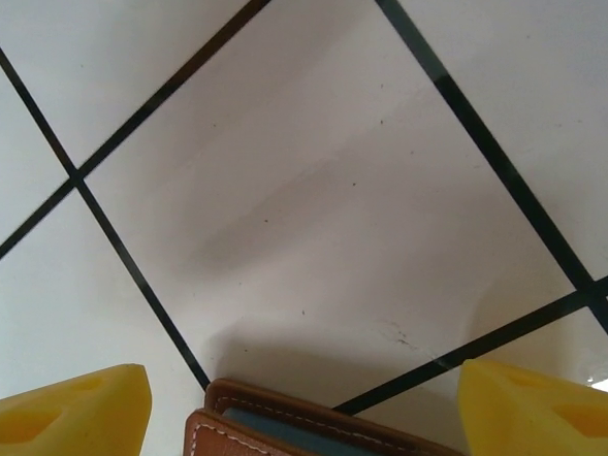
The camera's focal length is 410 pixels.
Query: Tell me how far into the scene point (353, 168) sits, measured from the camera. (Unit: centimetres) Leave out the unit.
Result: 10.1
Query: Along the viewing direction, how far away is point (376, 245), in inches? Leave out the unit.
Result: 4.0
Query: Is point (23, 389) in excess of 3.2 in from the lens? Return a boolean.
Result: True
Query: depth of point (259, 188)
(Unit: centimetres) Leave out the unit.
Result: 10.8
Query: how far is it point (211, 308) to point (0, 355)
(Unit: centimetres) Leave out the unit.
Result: 9.3
